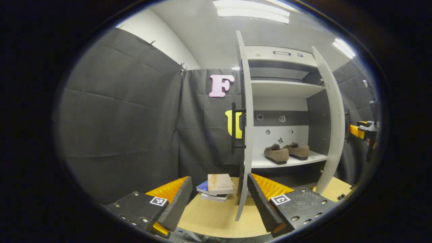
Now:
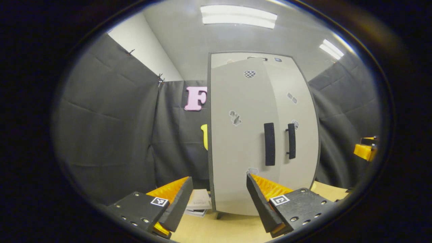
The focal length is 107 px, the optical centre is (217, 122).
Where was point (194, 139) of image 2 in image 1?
[218, 124]
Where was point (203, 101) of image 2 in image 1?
[227, 88]
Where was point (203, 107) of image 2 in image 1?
[227, 94]
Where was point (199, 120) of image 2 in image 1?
[224, 106]
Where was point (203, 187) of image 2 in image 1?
[226, 171]
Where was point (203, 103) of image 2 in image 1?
[226, 90]
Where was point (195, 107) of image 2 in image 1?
[220, 94]
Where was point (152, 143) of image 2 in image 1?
[177, 129]
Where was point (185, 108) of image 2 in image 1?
[210, 94]
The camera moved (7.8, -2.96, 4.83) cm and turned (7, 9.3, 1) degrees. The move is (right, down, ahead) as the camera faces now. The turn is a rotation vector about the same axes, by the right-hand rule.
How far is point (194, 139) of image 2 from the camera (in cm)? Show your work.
In image 1: (218, 124)
Lens distortion: small
With the camera's turn undone = (218, 124) rotated by (-7, -9.3, -1) degrees = (201, 137)
Disparity in x = 201 - 194 = 7 px, too small to triangulate
Depth by eye ≈ 114.1 cm
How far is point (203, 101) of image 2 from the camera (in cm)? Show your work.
In image 1: (227, 88)
Lens distortion: too large to triangulate
Depth by eye ≈ 128.8 cm
